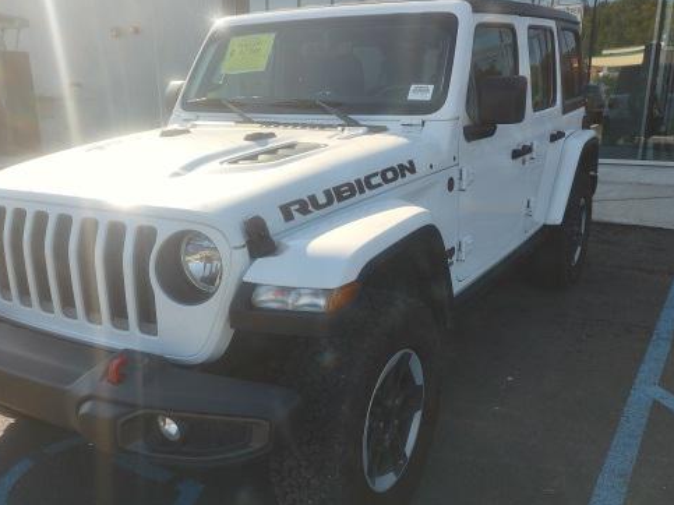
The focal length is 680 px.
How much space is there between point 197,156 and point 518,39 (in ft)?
7.50

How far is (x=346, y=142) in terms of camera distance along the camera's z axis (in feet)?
9.89

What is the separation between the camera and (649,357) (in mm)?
4180

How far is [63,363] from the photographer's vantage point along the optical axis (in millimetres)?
2149

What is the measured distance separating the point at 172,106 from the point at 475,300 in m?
2.17

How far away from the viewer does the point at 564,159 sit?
16.0ft

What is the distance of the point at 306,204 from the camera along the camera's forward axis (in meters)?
2.43

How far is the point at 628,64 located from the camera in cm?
1172

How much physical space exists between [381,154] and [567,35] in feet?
9.86

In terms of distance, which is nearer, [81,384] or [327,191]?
[81,384]

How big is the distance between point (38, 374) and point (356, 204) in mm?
1296

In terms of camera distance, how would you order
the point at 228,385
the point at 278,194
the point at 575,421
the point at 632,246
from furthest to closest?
1. the point at 632,246
2. the point at 575,421
3. the point at 278,194
4. the point at 228,385

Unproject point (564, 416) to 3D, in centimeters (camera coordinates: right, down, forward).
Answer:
(116, 83, 347)

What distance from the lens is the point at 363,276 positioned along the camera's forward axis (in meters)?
2.19

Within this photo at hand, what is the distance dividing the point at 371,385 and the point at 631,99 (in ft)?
36.7

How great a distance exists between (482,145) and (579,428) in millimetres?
1500

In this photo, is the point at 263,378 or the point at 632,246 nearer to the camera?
the point at 263,378

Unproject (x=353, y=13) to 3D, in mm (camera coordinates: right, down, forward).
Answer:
(86, -1242, 3624)

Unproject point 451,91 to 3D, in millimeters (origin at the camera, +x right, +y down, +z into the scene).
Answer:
(540, -760, 3289)

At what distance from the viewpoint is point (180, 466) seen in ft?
6.58

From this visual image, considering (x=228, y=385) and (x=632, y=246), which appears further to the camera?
(x=632, y=246)

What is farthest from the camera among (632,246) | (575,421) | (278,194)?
(632,246)

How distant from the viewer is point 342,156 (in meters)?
2.78
